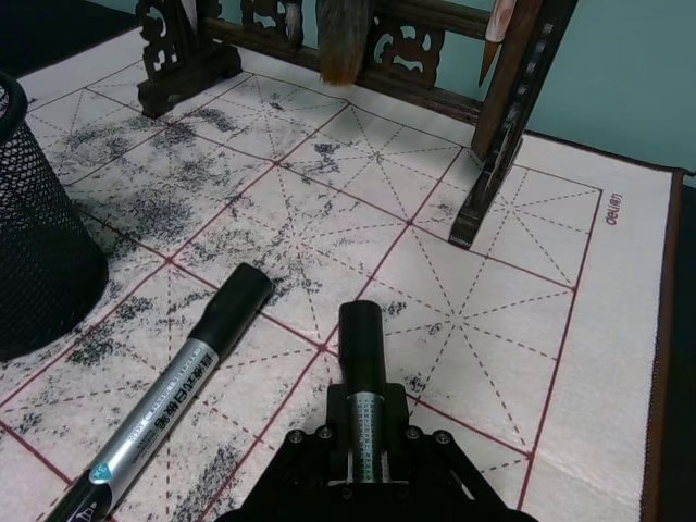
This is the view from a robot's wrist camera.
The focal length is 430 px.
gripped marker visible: 1
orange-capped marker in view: 0
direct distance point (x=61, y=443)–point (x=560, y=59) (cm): 38
